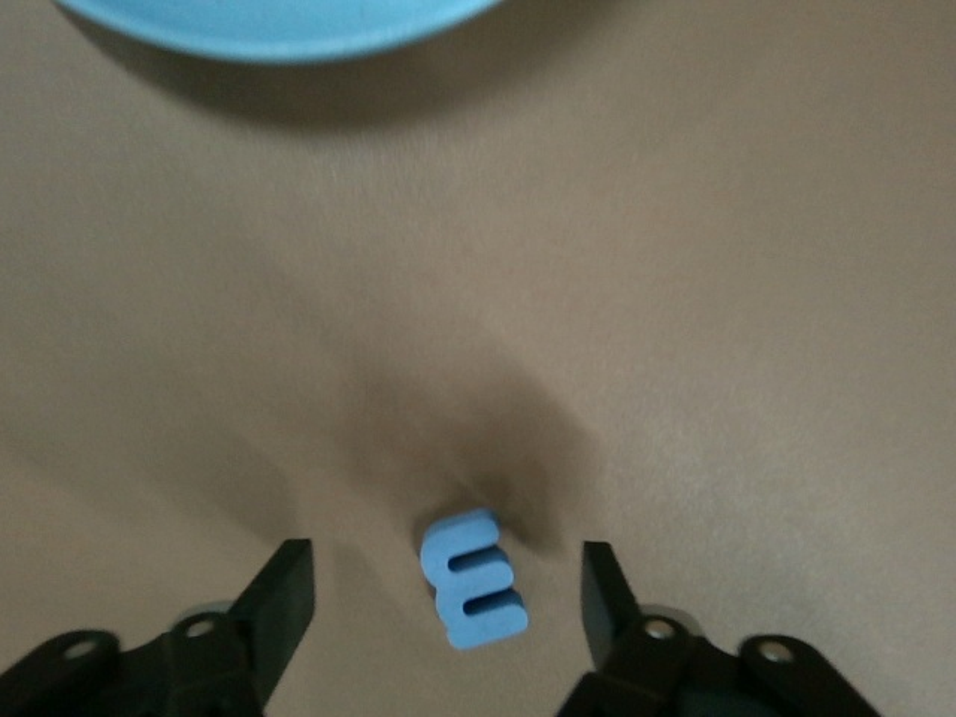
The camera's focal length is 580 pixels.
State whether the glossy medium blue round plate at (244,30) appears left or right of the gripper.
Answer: left
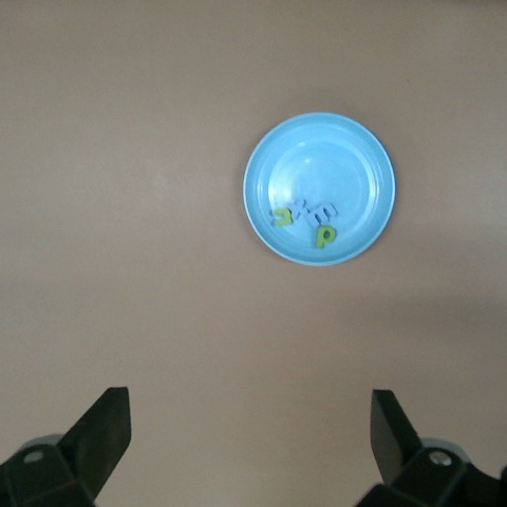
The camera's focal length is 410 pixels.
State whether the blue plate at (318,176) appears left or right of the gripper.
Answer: right
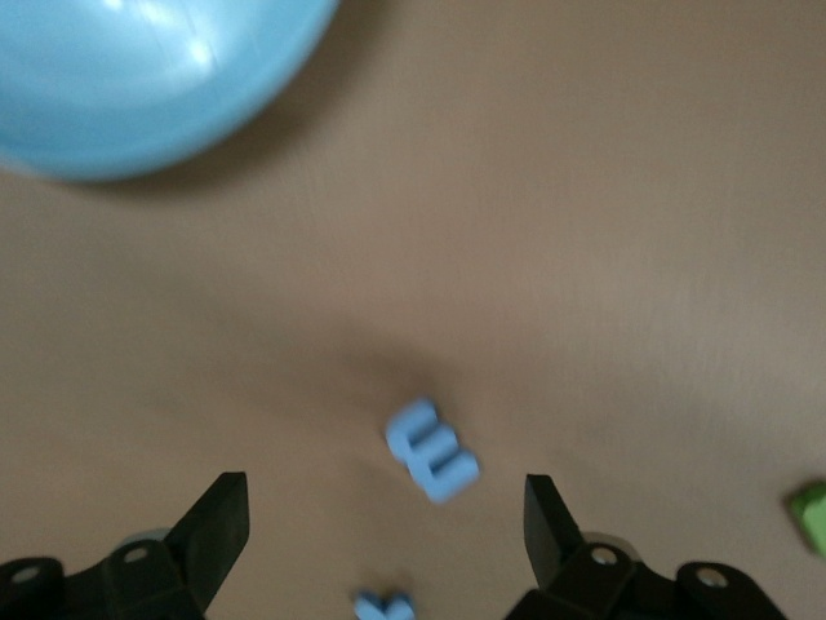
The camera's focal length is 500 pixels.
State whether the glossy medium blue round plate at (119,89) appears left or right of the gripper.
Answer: left
